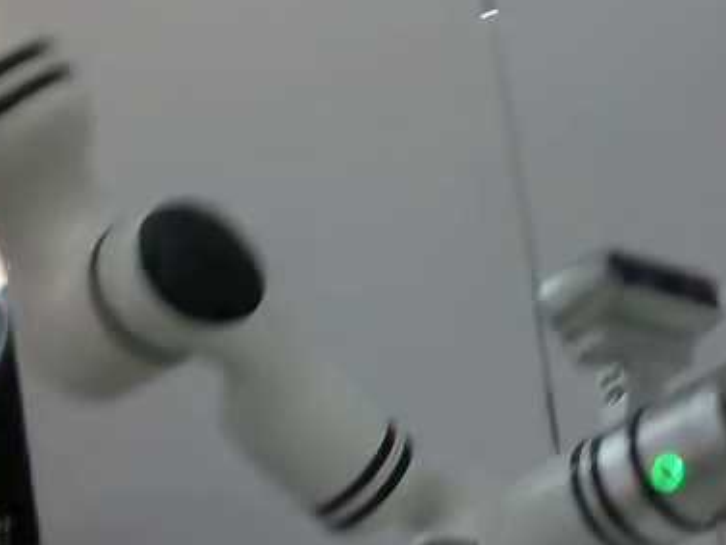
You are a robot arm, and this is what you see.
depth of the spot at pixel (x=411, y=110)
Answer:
88.3 centimetres.
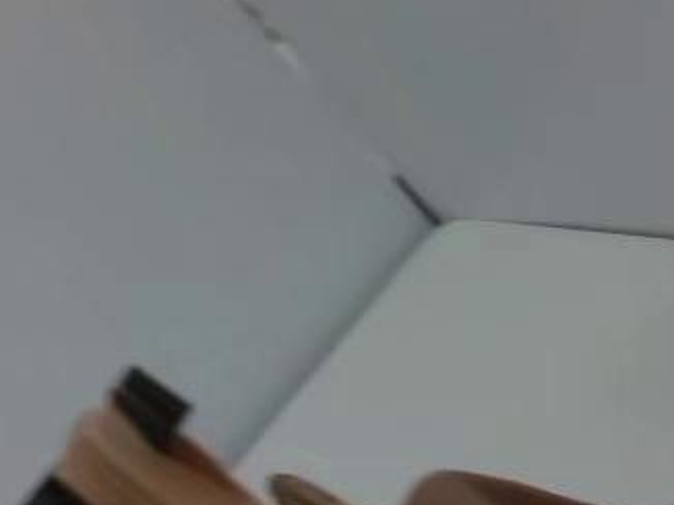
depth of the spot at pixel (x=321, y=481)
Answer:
80.3 centimetres.
